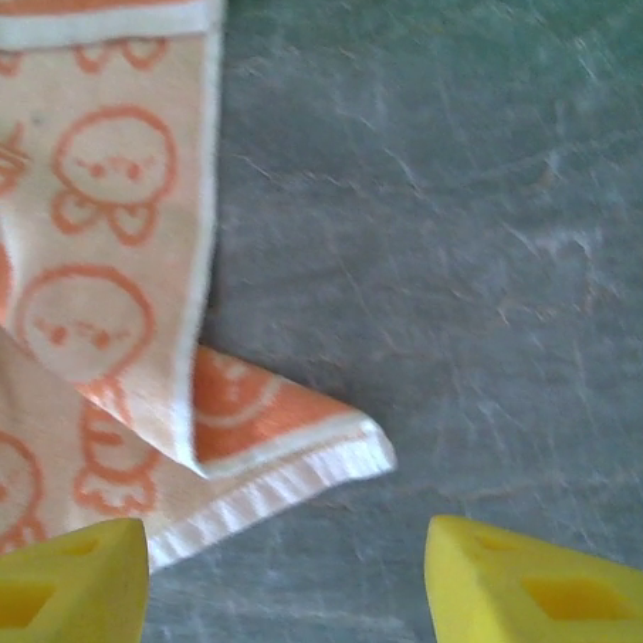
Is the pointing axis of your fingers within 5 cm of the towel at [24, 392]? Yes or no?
No.

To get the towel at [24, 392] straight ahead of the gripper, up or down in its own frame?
down

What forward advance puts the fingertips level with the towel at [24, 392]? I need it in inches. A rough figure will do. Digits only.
5

